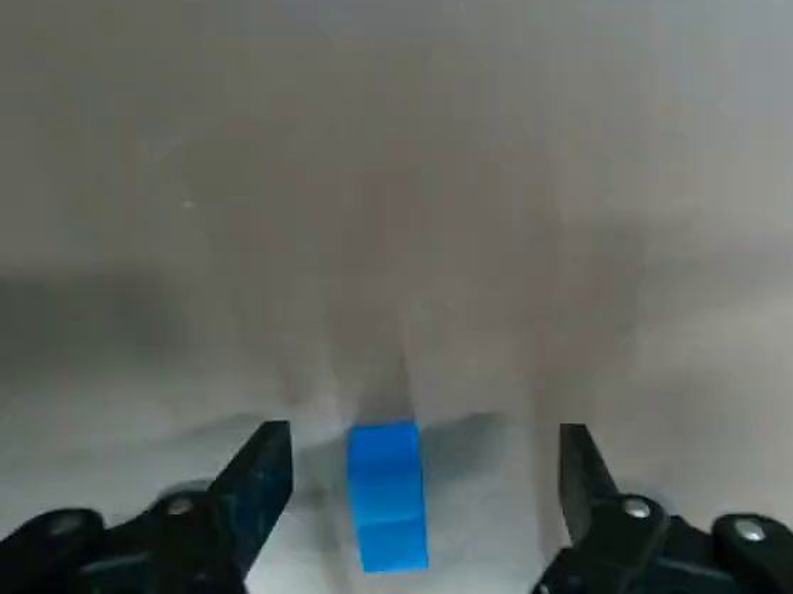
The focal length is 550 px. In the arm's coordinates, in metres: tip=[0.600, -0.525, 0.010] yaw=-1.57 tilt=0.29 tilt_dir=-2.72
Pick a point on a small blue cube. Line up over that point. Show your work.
Small blue cube: at (384, 452)
Where the gripper would land: (427, 434)
Error right in the image ≈ -0.012 m
Error up in the image ≈ -0.002 m
Image right, in the arm's axes = (cos(yaw), sin(yaw)) = (cos(-1.57), sin(-1.57)) = (0.001, -1.000)
Image up, in the arm's axes = (-sin(yaw), cos(yaw)) = (1.000, 0.001)
Move = error right × image right + error up × image up = -0.012 × (0.001, -1.000) + (-0.002) × (1.000, 0.001) = (-0.002, 0.012) m
Goal = tip + move = (0.600, -0.525) + (-0.002, 0.012) = (0.598, -0.513) m
Length of the move = √((-0.002)² + 0.012²) = 0.012 m
Lined up to begin with (within 0.02 m)? 0.012 < 0.02, so yes
